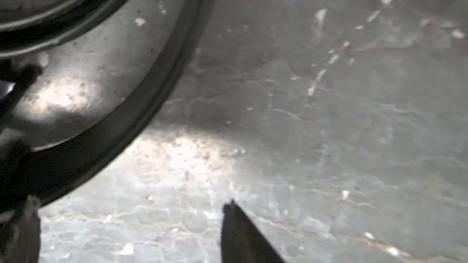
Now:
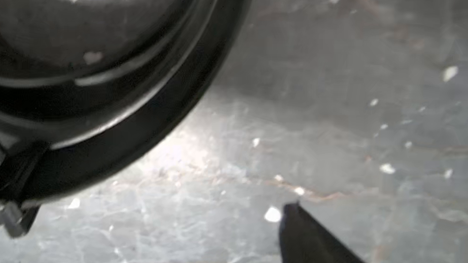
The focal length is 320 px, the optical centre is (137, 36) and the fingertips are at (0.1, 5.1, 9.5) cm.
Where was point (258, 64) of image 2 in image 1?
[356, 106]
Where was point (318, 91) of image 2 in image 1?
[427, 140]
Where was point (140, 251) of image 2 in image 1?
out of view
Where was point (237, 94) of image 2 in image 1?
[327, 139]
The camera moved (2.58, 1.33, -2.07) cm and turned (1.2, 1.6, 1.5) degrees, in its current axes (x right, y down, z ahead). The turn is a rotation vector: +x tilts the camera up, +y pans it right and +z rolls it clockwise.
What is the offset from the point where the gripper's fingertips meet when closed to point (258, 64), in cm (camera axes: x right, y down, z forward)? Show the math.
Match in image 1: (356, 106)
Lens distortion: small
Without the rotation = (356, 106) rotated by (-1.2, -1.6, -1.5) degrees = (346, 106)
Shift in x = 346 - 258 = 88 px
Pixels from centre = 346 - 137 = 209 px
Depth = (focal length * move right - pixels from centre * move ahead) / shift = (320 * 2.58 - 209 * (-2.07)) / 88 = (825.6 - (-432.63)) / 88 = 1258.23 / 88 = 14.3 cm
Right of the camera = (x - centre x) * depth / focal length = (258 - 137) * 14.3 / 320 = 5.4 cm
Down from the camera = (y - centre y) * depth / focal length = (64 - 36) * 14.3 / 320 = 1.3 cm
Offset = (right, down, depth) - fingertips = (5.4, 1.3, 14.3) - (0.1, 5.1, 9.5) = (5.3, -3.8, 4.8) cm
Would the fingertips close on that exact spot? no
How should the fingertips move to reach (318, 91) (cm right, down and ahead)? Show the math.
Match in image 1: (427, 140)
Lens distortion: small
Without the rotation = (427, 140) rotated by (-1.2, -1.6, -1.5) degrees = (416, 137)
Shift in x = 416 - 318 = 98 px
Pixels from centre = 416 - 137 = 279 px
Depth = (focal length * move right - pixels from centre * move ahead) / shift = (320 * 2.58 - 279 * (-2.07)) / 98 = (825.6 - (-577.53)) / 98 = 1403.13 / 98 = 14.3 cm
Right of the camera ≈ 8.1 cm
Down from the camera ≈ 2.3 cm
Offset = (right, down, depth) - fingertips = (8.1, 2.3, 14.3) - (0.1, 5.1, 9.5) = (8.0, -2.8, 4.8) cm
Would the fingertips close on that exact spot? no
